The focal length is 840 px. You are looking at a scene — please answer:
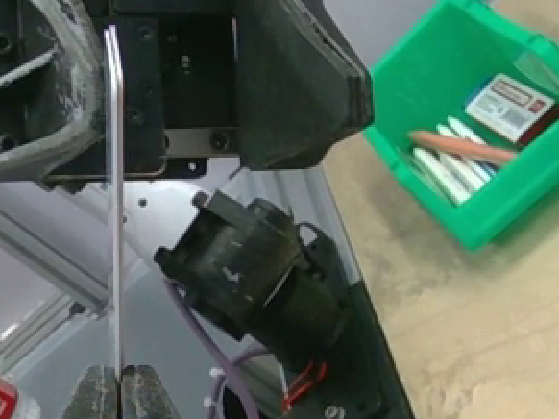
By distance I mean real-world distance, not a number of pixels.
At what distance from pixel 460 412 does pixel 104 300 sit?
1.750 ft

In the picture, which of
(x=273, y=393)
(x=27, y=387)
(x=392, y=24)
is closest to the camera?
(x=273, y=393)

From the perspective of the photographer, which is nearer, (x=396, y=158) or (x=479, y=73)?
(x=396, y=158)

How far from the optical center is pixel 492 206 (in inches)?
22.34

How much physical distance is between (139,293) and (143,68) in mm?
662

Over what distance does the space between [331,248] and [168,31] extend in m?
0.45

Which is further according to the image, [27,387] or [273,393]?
[27,387]

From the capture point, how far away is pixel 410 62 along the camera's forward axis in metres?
0.68

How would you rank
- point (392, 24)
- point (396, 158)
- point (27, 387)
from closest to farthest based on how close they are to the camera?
point (396, 158)
point (392, 24)
point (27, 387)

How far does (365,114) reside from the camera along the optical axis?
0.20 m

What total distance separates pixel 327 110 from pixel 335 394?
0.42 metres

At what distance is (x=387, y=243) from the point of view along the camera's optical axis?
2.215 ft

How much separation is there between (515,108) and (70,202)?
0.48 m

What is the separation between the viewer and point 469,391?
21.07 inches

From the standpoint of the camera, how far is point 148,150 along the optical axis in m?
0.26

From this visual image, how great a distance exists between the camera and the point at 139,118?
25.7 cm

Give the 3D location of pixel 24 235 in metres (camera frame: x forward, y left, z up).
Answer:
(0.913, 0.289, -0.028)

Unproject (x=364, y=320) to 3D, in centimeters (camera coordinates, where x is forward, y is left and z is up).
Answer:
(63.3, -6.0, -8.2)

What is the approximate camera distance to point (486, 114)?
66.1 centimetres

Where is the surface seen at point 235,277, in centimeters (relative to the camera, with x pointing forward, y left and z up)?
(55.3, 3.1, -4.5)

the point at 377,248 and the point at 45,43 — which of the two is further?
the point at 377,248

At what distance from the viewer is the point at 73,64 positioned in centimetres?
18.7

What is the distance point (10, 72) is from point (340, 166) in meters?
0.58
